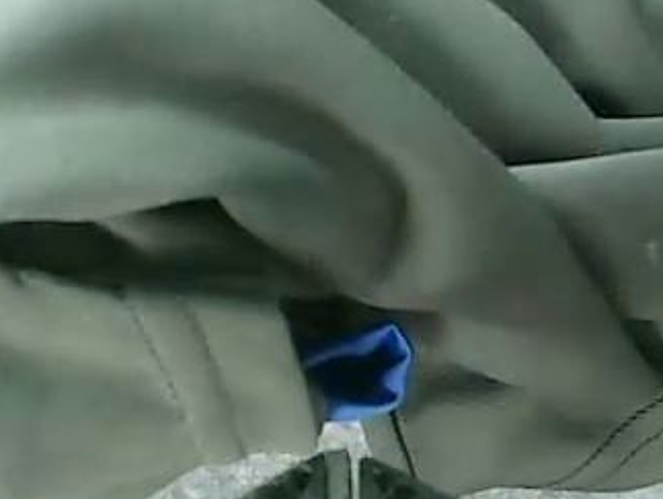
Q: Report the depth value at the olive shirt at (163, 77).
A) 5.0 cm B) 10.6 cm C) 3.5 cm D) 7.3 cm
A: B
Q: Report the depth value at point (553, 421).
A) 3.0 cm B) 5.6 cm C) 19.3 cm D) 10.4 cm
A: C
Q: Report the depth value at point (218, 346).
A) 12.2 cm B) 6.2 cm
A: A
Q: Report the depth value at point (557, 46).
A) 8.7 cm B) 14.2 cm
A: B
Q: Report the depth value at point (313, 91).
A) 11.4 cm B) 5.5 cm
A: A
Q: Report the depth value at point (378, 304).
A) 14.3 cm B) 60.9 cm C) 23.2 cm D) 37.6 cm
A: A
